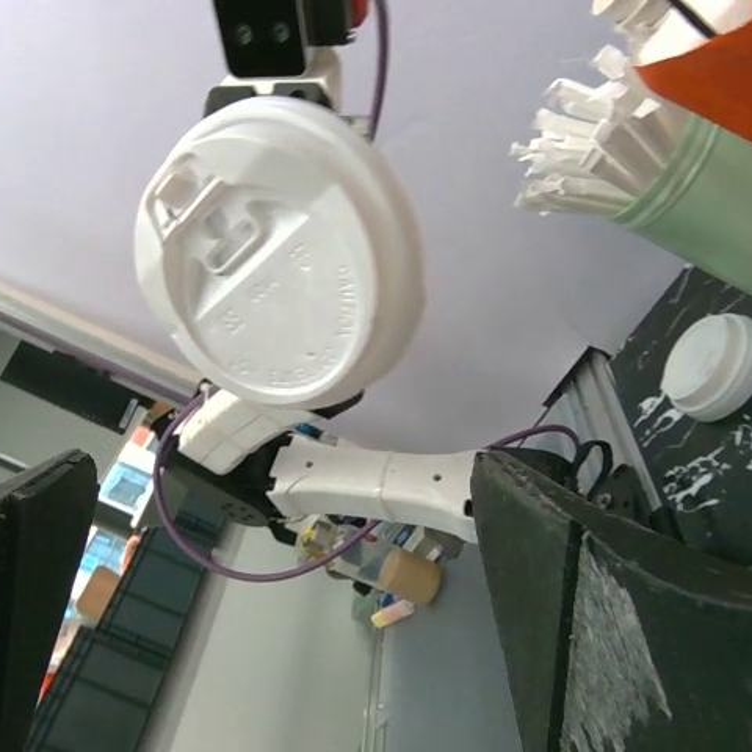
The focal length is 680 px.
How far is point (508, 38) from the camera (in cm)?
65.0
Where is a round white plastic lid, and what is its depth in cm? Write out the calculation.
Pixel: (278, 254)
Edge pixels: (170, 332), (393, 178)
Span in the image = √((393 - 170)² + (332 - 178)²) = 271 px
Actual span ≈ 8.0 cm
Depth = focal length · actual span / span in the image = 680 · 8.0 / 271 = 20.1 cm
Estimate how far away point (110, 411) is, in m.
1.031
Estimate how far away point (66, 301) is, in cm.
88.2
